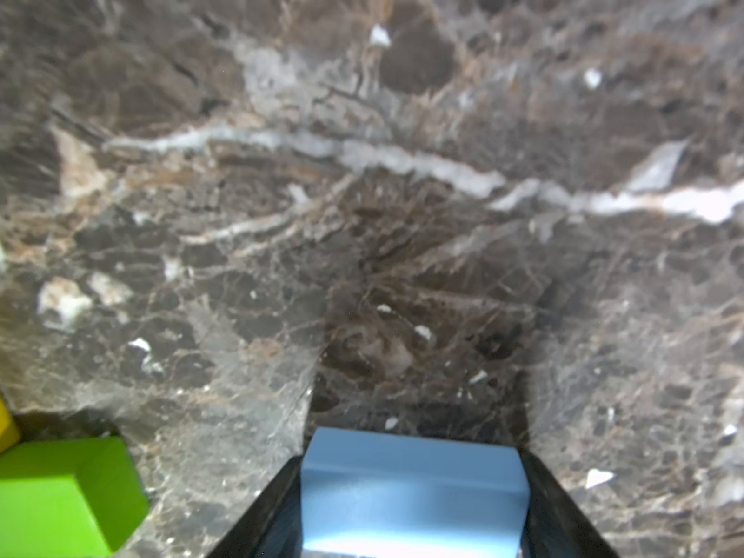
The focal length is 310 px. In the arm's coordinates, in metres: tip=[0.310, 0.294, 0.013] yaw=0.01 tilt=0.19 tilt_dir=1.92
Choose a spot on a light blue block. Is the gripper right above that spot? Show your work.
Light blue block: at (400, 496)
Going straight down, the gripper lands at: (411, 463)
Error right in the picture ≈ -0.002 m
Error up in the picture ≈ 0.006 m (measured parallel to the ground, though from here the point appears below the landing spot)
Picture right, in the arm's axes = (cos(yaw), sin(yaw)) = (cos(0.01), sin(0.01)) = (1.000, 0.010)
Picture up, in the arm's axes = (-sin(yaw), cos(yaw)) = (-0.010, 1.000)
Move = error right · picture right + error up · picture up = -0.002 · (1.000, 0.010) + 0.006 · (-0.010, 1.000) = (-0.002, 0.006) m
New position = tip + move = (0.310, 0.294) + (-0.002, 0.006) = (0.308, 0.300) m
Length of the move = √((-0.002)² + 0.006²) = 0.006 m
Lined up (within 0.02 m)? 0.006 < 0.02, so yes
